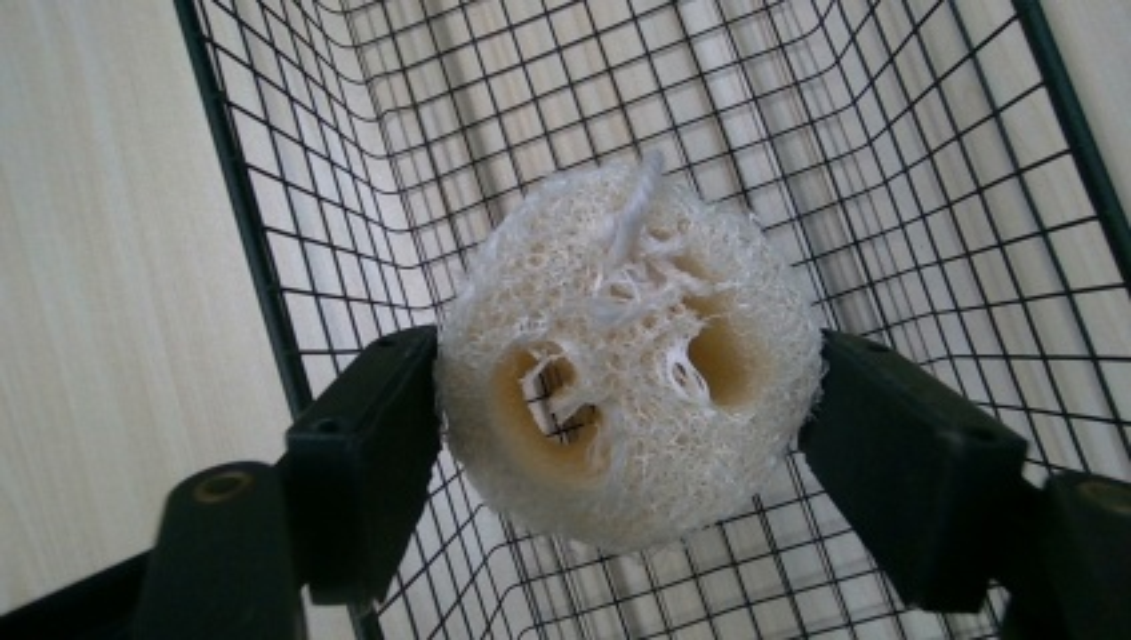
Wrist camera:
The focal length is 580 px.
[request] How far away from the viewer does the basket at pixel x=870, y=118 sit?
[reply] 17.3 centimetres
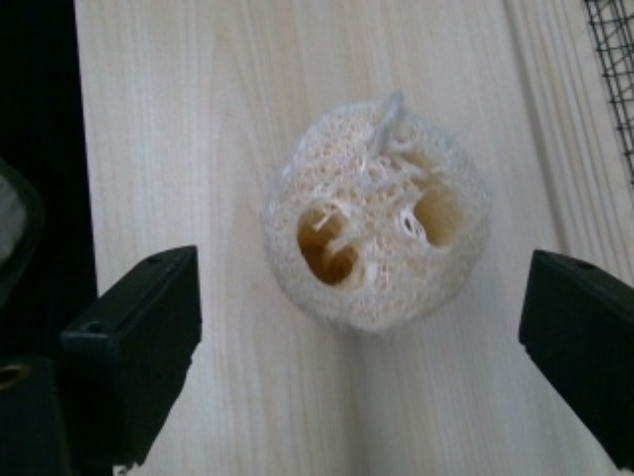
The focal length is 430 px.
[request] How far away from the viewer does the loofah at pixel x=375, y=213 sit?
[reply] 11.5 centimetres
